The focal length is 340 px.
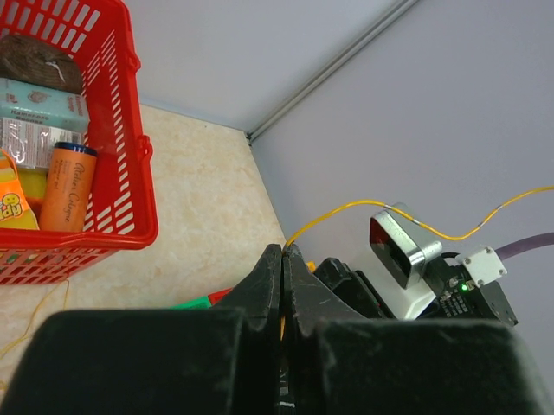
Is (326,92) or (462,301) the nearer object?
(462,301)

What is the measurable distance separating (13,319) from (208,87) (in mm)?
656

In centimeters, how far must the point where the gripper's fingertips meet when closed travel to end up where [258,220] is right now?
80.0

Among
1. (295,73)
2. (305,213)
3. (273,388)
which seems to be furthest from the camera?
(305,213)

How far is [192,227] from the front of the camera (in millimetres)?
762

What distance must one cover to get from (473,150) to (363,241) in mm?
349

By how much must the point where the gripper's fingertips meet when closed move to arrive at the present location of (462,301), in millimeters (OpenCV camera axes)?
(121, 43, 76)

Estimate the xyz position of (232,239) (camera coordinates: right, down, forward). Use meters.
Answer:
(-0.121, 0.079, 0.835)

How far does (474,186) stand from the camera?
0.767m

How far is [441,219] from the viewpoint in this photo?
81.0 centimetres

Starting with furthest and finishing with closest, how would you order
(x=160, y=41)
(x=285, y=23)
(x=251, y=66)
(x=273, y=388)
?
1. (x=251, y=66)
2. (x=285, y=23)
3. (x=160, y=41)
4. (x=273, y=388)

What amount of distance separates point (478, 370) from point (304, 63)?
999 millimetres

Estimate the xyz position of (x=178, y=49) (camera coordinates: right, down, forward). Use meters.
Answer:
(-0.226, -0.350, 0.740)

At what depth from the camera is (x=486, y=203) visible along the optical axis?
29.60 inches

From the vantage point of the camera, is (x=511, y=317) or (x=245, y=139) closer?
(x=511, y=317)

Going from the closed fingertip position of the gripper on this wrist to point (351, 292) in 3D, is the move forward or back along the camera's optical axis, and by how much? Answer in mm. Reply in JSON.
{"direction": "forward", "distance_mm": 81}

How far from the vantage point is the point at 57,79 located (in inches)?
20.51

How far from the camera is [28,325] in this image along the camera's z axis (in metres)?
0.460

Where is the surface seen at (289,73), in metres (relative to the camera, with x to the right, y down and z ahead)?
(0.023, -0.379, 0.951)

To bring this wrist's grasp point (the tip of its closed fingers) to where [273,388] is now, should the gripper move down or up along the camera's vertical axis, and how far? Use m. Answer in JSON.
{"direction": "down", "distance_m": 0.017}

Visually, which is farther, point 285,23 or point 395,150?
point 395,150

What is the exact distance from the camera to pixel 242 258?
0.832 meters

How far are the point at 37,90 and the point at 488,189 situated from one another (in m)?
0.877

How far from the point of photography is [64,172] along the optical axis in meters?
0.463

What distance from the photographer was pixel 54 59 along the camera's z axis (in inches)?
21.02

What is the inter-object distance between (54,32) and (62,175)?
0.905 ft

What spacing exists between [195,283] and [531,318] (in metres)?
0.696
